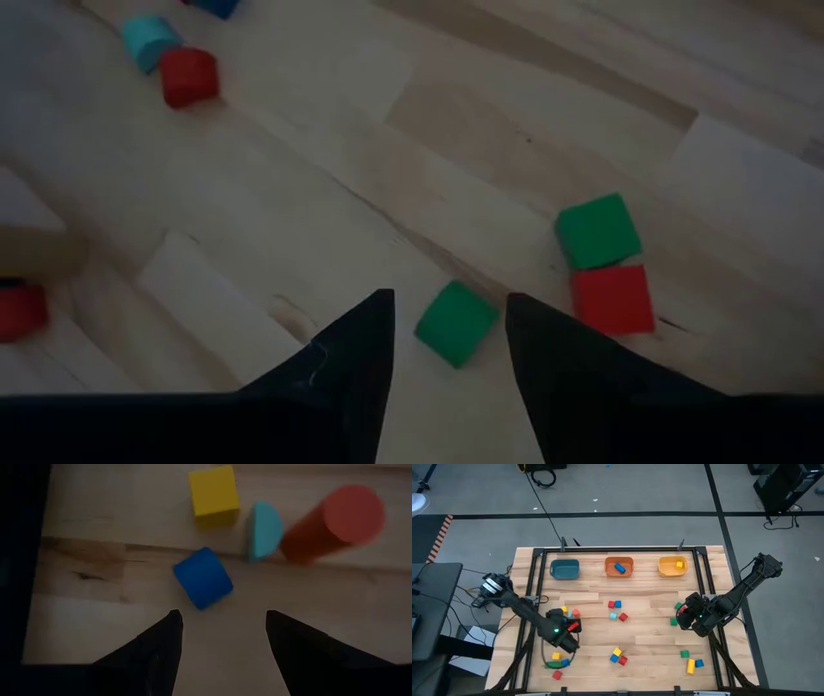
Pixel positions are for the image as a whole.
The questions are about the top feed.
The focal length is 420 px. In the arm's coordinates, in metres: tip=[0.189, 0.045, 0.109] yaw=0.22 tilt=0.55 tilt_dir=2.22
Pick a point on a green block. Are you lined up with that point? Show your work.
Green block: pixel (457, 323)
Spot straight below the gripper: (491, 298)
Gap right in the picture ≈ -0.016 m
Gap up in the picture ≈ -0.013 m
Picture right, in the arm's axes = (cos(yaw), sin(yaw)) = (cos(0.22), sin(0.22)) = (0.976, 0.218)
Picture up, in the arm's axes = (-sin(yaw), cos(yaw)) = (-0.218, 0.976)
Move = gap right × picture right + gap up × picture up = -0.016 × (0.976, 0.218) + (-0.013) × (-0.218, 0.976) = (-0.013, -0.016) m
New position = tip + move = (0.189, 0.045) + (-0.013, -0.016) = (0.176, 0.029) m
Length of the move = √((-0.013)² + (-0.016)²) = 0.021 m
Lined up (within 0.02 m)? 0.021 ≥ 0.02, so no
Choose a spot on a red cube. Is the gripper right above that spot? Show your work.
Red cube: pixel (612, 299)
Spot straight below the gripper: (491, 298)
Gap right in the picture ≈ 0.056 m
Gap up in the picture ≈ 0.001 m
Picture right, in the arm's axes = (cos(yaw), sin(yaw)) = (cos(0.22), sin(0.22)) = (0.976, 0.218)
Picture up, in the arm's axes = (-sin(yaw), cos(yaw)) = (-0.218, 0.976)
Move = gap right × picture right + gap up × picture up = 0.056 × (0.976, 0.218) + 0.001 × (-0.218, 0.976) = (0.054, 0.013) m
New position = tip + move = (0.189, 0.045) + (0.054, 0.013) = (0.243, 0.058) m
Length of the move = √(0.054² + 0.013²) = 0.056 m
Lined up (within 0.02 m)? 0.056 ≥ 0.02, so no
